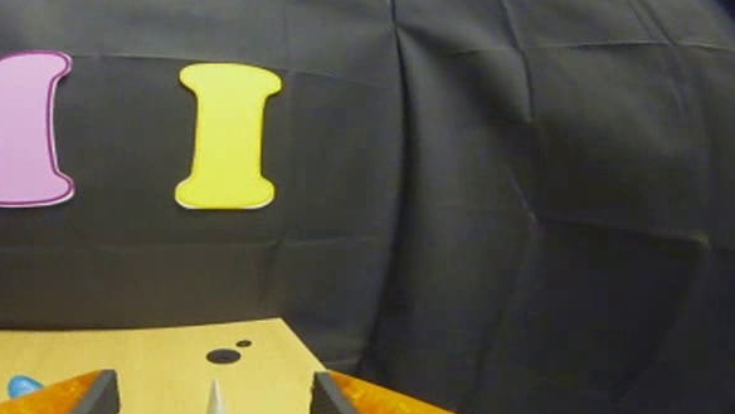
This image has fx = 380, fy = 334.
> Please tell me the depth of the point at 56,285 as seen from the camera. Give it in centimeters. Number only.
44.0
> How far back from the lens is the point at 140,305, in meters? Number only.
0.536
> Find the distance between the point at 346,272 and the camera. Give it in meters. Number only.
0.766
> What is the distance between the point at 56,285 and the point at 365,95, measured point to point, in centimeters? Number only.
67.0
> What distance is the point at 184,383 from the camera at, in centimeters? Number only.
42.2
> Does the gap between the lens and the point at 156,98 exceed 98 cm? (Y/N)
N
